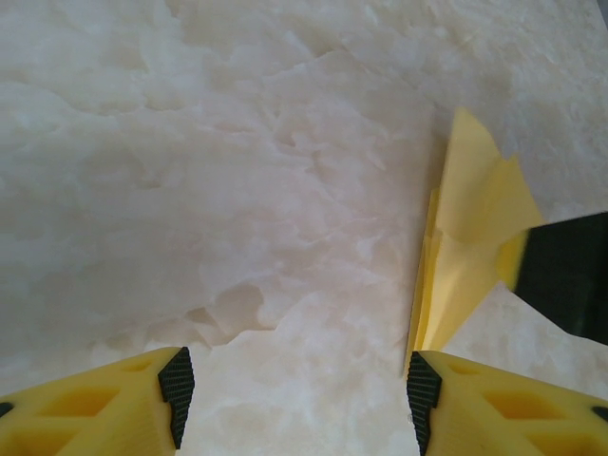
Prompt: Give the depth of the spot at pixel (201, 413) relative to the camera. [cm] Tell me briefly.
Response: Depth: 17.2 cm.

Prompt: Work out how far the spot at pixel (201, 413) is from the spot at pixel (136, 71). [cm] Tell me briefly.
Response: Best guess: 17.8 cm.

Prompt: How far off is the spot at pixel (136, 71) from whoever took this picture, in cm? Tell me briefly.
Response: Looks like 19.9 cm.

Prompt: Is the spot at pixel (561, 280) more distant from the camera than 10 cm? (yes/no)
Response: yes

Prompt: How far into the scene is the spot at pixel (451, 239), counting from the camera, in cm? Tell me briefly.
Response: The spot at pixel (451, 239) sits about 26.5 cm away.

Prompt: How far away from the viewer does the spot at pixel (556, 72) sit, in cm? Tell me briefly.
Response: The depth is 41.5 cm.

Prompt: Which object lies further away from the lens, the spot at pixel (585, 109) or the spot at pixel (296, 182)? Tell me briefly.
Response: The spot at pixel (585, 109) is the farther one.

